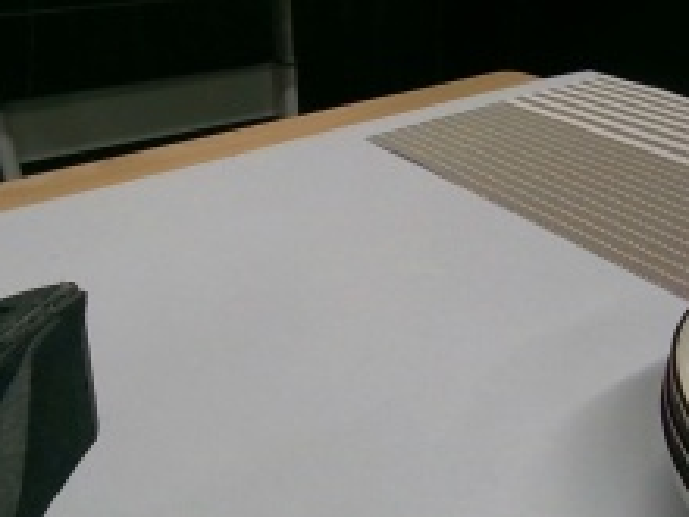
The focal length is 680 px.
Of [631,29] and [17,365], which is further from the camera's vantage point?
[631,29]

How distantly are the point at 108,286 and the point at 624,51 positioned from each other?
1.006 m

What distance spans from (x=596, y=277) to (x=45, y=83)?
1.570 metres

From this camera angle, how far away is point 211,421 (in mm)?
261

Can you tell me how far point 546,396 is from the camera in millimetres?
271

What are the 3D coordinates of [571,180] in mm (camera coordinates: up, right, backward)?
(52, 151, -450)

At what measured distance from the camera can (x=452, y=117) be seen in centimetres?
55.6

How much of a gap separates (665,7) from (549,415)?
0.951m

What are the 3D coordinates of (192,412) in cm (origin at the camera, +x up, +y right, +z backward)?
(-6.0, -5.9, -26.5)

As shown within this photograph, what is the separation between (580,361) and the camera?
0.290 m

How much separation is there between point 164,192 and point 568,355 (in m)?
0.274

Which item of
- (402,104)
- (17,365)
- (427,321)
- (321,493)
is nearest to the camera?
(17,365)

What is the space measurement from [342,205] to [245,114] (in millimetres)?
1532

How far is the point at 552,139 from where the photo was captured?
0.512 meters

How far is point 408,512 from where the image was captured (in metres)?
0.223

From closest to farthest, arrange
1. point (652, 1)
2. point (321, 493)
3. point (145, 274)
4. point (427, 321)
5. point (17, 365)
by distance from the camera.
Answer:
point (17, 365) < point (321, 493) < point (427, 321) < point (145, 274) < point (652, 1)

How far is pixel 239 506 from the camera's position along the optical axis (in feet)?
0.738

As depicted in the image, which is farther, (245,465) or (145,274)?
(145,274)

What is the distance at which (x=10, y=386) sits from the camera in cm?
7.1

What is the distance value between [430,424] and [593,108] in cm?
40.8

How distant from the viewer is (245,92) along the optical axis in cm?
186.0

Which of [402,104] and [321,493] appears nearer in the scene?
[321,493]

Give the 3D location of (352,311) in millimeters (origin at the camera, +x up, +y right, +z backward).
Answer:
(-26, 4, -324)
